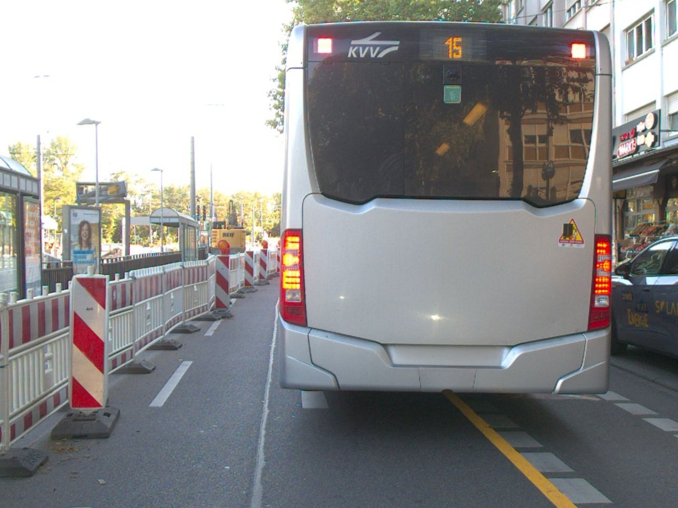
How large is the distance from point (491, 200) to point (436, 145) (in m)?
0.57

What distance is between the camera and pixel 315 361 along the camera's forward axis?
629 centimetres

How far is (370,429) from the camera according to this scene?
613 centimetres

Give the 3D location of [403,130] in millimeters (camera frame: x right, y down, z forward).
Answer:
(472, -855, 6233)

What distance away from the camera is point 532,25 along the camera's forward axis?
642cm

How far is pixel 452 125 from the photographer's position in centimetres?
623

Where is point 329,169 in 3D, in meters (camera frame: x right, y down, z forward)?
(-0.07, -0.59, 6.31)

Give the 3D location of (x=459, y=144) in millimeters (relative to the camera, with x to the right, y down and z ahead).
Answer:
(880, -765, 6239)

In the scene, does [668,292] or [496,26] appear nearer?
[496,26]

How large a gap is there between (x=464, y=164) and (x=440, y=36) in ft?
3.04

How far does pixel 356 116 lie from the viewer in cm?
626

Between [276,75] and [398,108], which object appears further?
[276,75]

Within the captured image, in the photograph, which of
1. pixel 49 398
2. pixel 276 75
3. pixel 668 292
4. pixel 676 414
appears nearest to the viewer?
pixel 49 398

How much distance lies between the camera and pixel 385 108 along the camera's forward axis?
20.5 feet

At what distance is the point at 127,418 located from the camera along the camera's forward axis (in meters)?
7.36

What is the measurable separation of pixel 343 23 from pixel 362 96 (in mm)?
544

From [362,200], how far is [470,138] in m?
0.90

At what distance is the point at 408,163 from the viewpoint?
625cm

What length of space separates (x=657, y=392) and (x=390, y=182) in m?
4.35

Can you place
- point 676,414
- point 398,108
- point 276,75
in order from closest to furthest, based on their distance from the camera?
point 398,108, point 676,414, point 276,75

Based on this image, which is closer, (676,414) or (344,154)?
(344,154)

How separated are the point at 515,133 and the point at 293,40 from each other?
1748 millimetres

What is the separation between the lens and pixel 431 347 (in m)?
6.24
